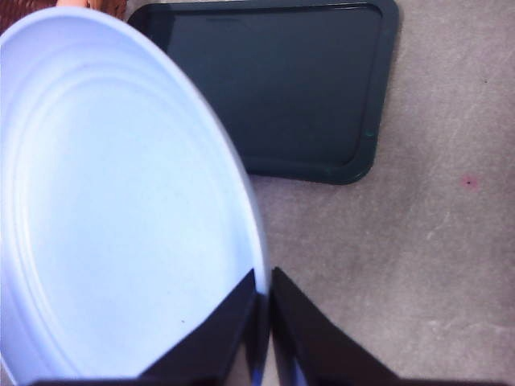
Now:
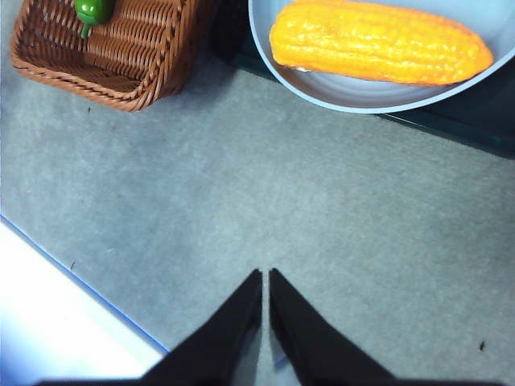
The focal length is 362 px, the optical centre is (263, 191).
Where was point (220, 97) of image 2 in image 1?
hidden
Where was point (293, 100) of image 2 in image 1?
hidden
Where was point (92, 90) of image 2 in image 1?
out of view
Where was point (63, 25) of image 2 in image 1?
out of view
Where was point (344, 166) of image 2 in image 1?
hidden
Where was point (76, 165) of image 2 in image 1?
out of view
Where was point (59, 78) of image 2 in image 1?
out of view
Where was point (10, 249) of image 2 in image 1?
out of view
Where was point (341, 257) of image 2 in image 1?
hidden
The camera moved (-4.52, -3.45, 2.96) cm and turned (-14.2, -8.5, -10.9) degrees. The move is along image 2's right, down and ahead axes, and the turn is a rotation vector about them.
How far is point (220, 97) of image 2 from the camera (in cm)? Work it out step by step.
In image 1: hidden, so can't triangulate
Depth by eye ≈ 30.8 cm
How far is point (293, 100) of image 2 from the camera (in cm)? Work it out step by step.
In image 1: hidden, so can't triangulate
Depth by eye ≈ 28.0 cm
